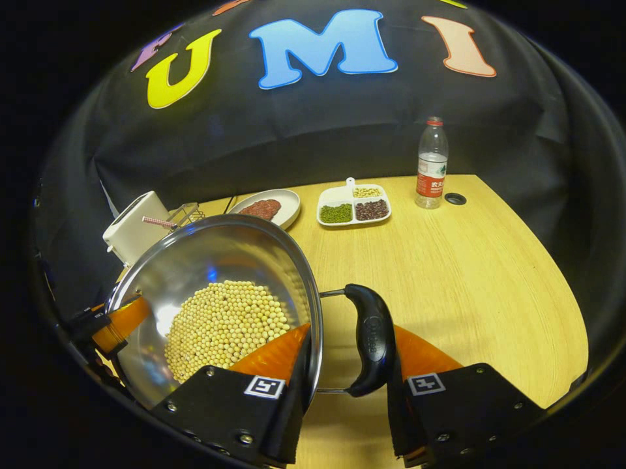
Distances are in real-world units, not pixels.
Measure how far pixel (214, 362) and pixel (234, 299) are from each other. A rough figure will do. It's about 8 centimeters.
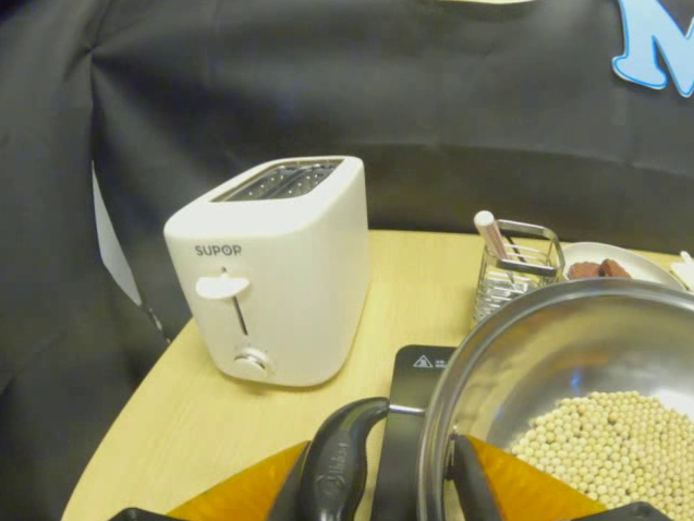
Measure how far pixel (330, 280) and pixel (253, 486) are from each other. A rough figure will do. It's about 19 centimeters.
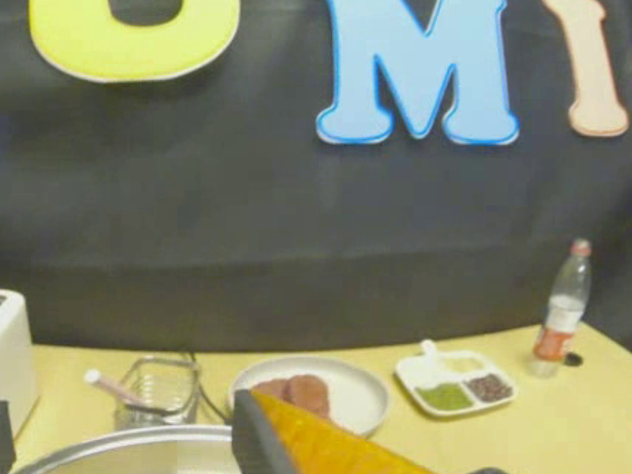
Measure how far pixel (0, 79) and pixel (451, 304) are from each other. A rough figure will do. It's about 84 centimeters.
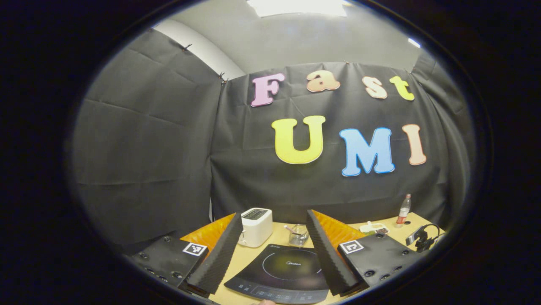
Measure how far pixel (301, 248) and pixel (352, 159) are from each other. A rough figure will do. It's about 64 centimeters.
